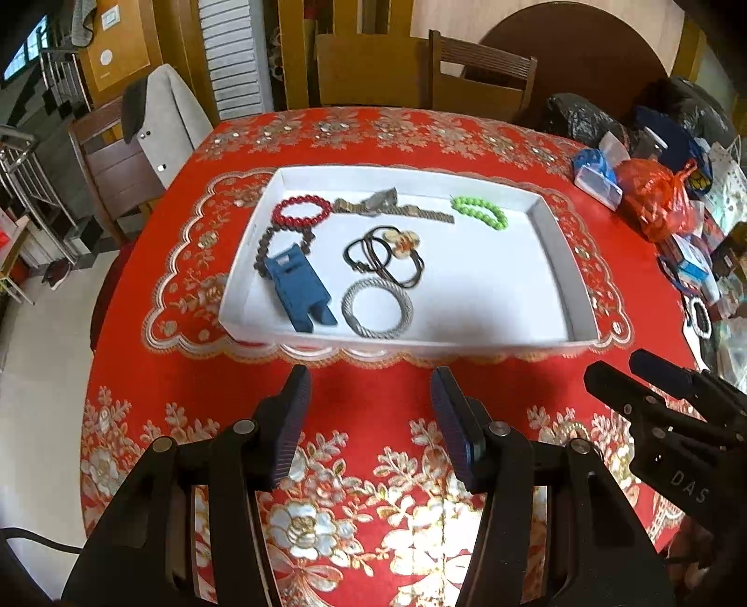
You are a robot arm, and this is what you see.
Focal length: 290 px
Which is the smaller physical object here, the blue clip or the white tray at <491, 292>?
blue clip
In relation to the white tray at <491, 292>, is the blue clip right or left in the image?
left
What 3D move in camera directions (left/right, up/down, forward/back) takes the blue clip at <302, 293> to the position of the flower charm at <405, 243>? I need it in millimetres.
83 right, 53 up and 81 forward
